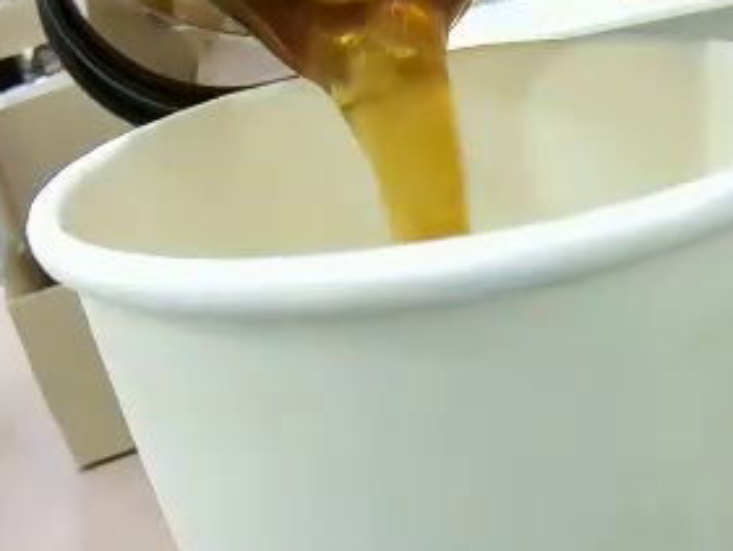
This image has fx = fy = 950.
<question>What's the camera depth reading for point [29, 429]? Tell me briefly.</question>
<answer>It's 51 centimeters away.</answer>
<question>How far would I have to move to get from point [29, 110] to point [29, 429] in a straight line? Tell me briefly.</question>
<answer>About 18 centimeters.</answer>
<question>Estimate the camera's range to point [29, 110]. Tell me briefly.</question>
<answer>It's roughly 47 centimeters from the lens.</answer>
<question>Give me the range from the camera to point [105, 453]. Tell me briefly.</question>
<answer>About 46 centimeters.</answer>
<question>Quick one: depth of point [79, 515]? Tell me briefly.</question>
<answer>42 centimeters or so.</answer>
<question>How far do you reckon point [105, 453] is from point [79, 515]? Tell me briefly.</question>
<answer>Close to 5 centimeters.</answer>
